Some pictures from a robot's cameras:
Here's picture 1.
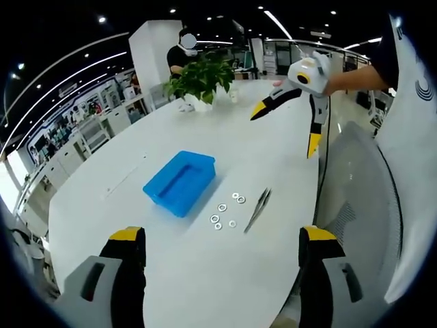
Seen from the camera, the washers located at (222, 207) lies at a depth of three hundred thirteen millimetres.
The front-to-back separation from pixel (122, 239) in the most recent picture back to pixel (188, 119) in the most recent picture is six hundred eighty-six millimetres.
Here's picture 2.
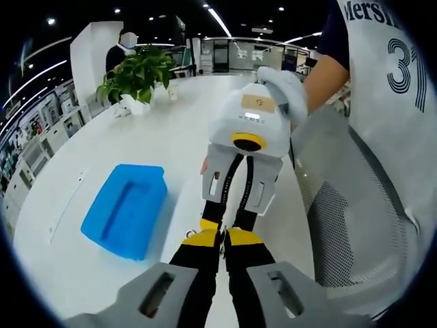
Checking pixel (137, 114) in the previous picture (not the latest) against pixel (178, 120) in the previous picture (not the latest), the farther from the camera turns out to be pixel (137, 114) in the previous picture (not the latest).
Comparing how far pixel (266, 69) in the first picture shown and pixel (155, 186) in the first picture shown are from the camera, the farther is pixel (266, 69) in the first picture shown.
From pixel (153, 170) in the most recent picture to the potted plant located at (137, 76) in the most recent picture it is four hundred forty-one millimetres.
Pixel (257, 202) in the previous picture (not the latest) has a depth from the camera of three hundred six millimetres.
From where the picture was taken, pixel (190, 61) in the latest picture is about one thousand four hundred thirty-two millimetres away.
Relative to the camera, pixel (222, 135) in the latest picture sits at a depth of one hundred sixteen millimetres.
